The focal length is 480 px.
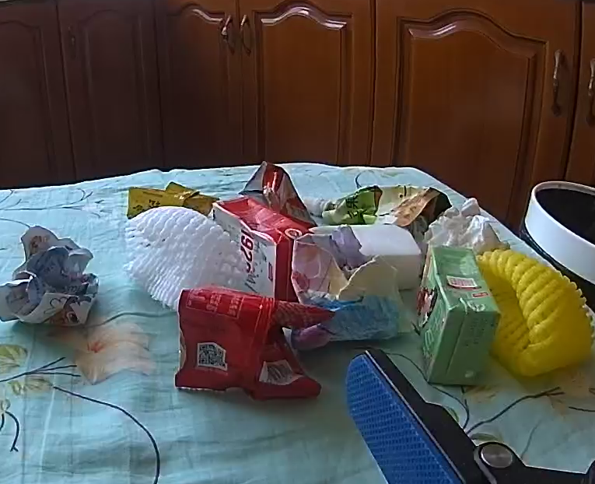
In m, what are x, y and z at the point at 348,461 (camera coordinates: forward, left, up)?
(0.212, -0.030, -0.102)

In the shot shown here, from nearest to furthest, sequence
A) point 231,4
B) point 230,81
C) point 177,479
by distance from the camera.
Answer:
point 177,479 < point 231,4 < point 230,81

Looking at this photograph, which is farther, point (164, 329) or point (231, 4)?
point (231, 4)

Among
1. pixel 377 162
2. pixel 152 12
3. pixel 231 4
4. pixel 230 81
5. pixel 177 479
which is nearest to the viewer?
pixel 177 479

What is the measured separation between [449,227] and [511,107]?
62.1 centimetres

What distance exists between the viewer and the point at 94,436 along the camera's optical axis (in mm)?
202

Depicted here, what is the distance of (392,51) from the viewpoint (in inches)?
38.61

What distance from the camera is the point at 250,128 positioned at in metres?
1.383

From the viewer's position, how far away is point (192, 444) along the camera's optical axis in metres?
0.210

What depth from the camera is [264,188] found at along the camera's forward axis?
1.322 ft

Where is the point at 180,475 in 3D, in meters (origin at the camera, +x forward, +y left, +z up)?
(0.192, 0.045, -0.105)

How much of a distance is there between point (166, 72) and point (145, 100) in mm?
132

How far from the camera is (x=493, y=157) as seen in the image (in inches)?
35.45

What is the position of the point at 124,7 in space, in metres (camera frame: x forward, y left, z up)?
(1.433, 0.551, 0.814)

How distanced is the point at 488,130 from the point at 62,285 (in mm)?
852

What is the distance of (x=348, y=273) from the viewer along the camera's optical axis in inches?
11.02

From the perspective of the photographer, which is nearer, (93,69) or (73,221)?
(73,221)

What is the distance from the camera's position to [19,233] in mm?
385

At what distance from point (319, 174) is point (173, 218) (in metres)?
0.295

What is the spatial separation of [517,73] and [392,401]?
88.1cm

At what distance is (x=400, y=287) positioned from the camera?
1.127 feet

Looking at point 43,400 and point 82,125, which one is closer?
point 43,400

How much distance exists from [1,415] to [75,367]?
0.176 ft
